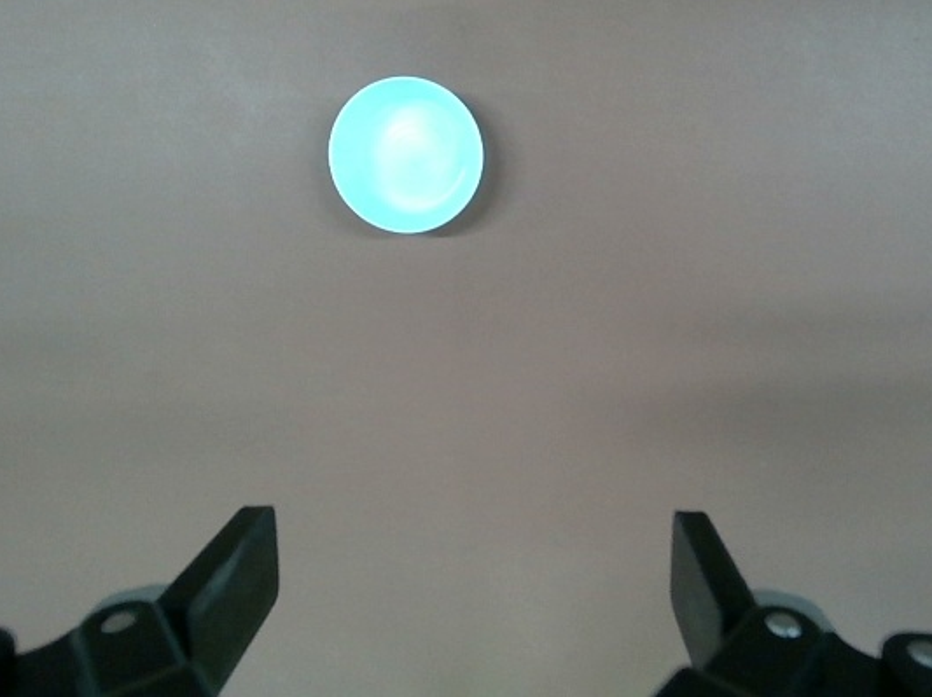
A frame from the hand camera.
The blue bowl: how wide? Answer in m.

Approx. 0.122 metres.

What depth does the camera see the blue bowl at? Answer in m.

Approx. 0.555 metres.

